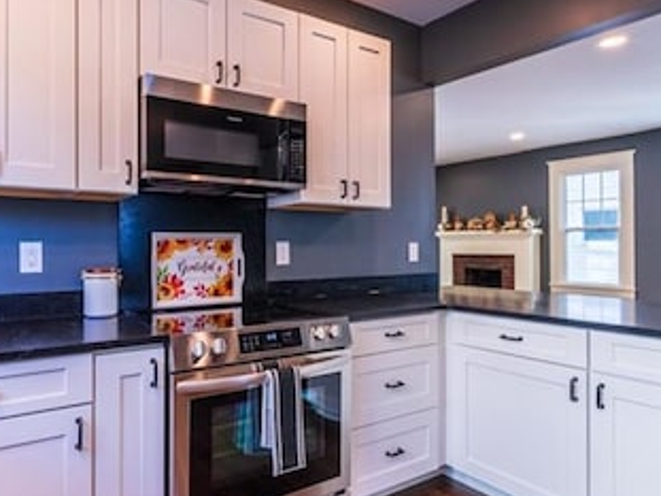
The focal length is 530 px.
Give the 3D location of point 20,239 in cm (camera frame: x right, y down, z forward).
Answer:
(-122, -3, 193)

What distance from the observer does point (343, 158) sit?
8.80 ft

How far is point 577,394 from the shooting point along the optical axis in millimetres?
2218

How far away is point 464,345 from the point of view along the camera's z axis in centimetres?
266

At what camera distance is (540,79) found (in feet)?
14.7

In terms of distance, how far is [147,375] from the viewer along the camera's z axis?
167cm

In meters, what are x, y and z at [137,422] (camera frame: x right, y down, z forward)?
(-0.65, 0.57, 1.65)

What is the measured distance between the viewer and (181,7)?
6.88 feet

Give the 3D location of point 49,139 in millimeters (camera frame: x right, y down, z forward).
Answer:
(-1003, -383, 1777)

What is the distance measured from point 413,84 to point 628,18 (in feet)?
3.88

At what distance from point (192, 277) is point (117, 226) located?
408 millimetres

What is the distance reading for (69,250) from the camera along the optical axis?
2.05m

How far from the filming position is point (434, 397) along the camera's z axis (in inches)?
106

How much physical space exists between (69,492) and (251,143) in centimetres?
147

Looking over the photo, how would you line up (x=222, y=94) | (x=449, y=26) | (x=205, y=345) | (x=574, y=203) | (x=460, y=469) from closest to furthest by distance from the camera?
1. (x=205, y=345)
2. (x=222, y=94)
3. (x=460, y=469)
4. (x=449, y=26)
5. (x=574, y=203)

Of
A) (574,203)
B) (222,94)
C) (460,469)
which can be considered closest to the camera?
(222,94)

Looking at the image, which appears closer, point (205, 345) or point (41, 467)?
point (41, 467)

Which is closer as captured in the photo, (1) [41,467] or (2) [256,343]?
(1) [41,467]

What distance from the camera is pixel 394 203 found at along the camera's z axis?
10.6ft

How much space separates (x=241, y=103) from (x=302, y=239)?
909 mm

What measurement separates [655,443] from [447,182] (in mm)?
6938

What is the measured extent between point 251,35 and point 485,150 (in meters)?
5.71

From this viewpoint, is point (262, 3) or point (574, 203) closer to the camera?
point (262, 3)
